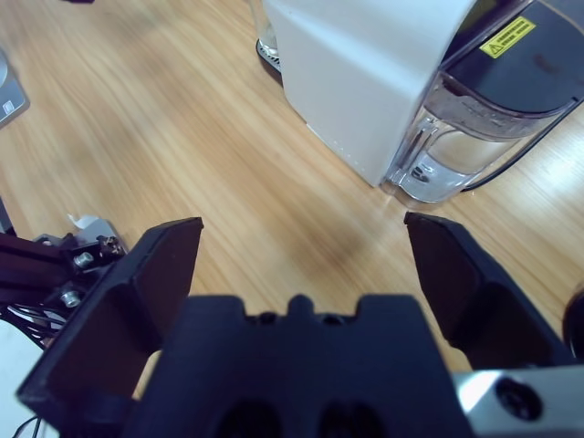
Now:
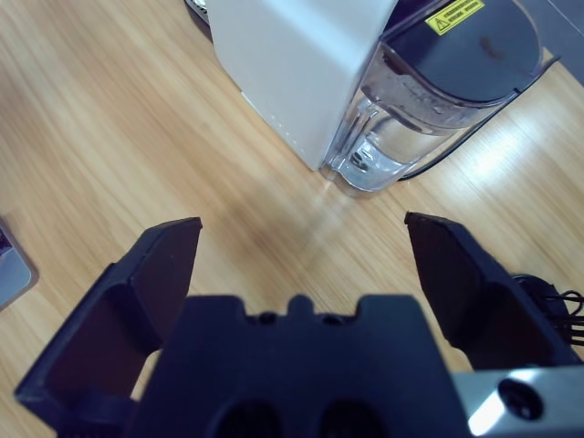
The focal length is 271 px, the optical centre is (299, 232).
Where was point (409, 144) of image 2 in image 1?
[471, 155]
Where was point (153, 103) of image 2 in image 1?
[235, 140]
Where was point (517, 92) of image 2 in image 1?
[576, 101]
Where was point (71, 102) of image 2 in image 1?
[172, 144]
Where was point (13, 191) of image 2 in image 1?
[129, 215]
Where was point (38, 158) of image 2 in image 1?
[148, 189]
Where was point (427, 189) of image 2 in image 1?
[494, 199]
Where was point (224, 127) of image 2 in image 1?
[293, 154]
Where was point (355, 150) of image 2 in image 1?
[416, 164]
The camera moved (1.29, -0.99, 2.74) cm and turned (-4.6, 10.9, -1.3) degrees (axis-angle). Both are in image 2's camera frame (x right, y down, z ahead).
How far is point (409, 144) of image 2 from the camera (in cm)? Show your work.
Match in image 1: (471, 155)
Lens distortion: small
Corrected for the turn = (471, 155) rotated by (4.6, -10.9, 1.3) degrees = (411, 143)
Shift in x = 411 - 409 = 2 px, too small to triangulate
Depth by eye ≈ 18.8 cm
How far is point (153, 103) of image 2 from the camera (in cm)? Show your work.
Match in image 1: (235, 140)
Lens distortion: small
Corrected for the turn = (235, 140) rotated by (4.6, -10.9, 1.3) degrees = (177, 105)
Shift in x = 177 - 153 = 24 px
Pixels from centre = 177 - 299 = -122 px
Depth = (focal length × move right - pixels from centre × move ahead) / shift = (271 × 1.29 - (-122) × 2.74) / 24 = (349.59 - (-334.28)) / 24 = 683.87 / 24 = 28.5 cm
